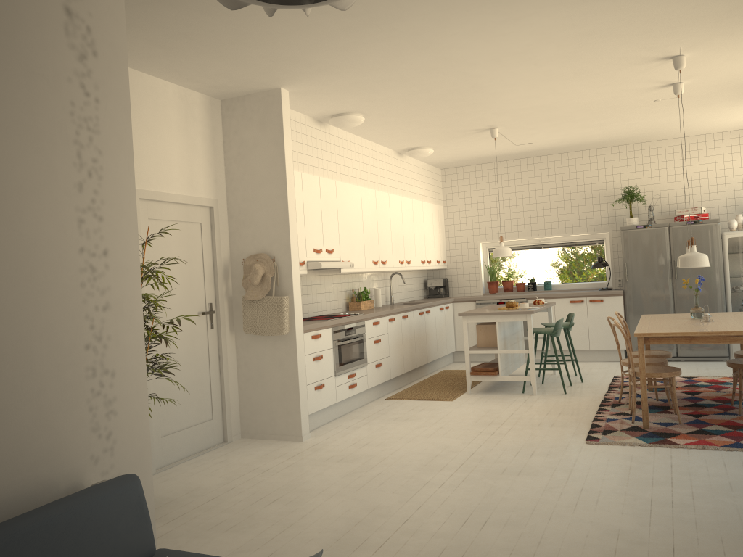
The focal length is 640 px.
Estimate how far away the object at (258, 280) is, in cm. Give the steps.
Endpoints: (259, 253), (258, 299)
Actual size ≈ 38.3 cm
Apparent size = √((259 − 258)² + (299 − 253)²) = 46 px
Distance from the camera = focal length × actual size ÷ apparent size = 640 × 38.3 ÷ 46 = 532.9 cm
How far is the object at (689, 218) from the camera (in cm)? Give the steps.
Endpoints: (673, 219), (709, 217)
Actual size ≈ 45.0 cm
Apparent size = √((709 − 673)² + (219 − 217)²) = 36 px
Distance from the camera = focal length × actual size ÷ apparent size = 640 × 45.0 ÷ 36 = 800.0 cm
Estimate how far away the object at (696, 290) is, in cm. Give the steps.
Endpoints: (698, 275), (698, 318)
Actual size ≈ 38.2 cm
Apparent size = 318 − 275 = 43 px
Distance from the camera = focal length × actual size ÷ apparent size = 640 × 38.2 ÷ 43 = 568.6 cm
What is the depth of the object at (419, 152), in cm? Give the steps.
Endpoints: (405, 152), (433, 152)
Actual size ≈ 36.7 cm
Apparent size = 433 − 405 = 28 px
Distance from the camera = focal length × actual size ÷ apparent size = 640 × 36.7 ÷ 28 = 838.9 cm
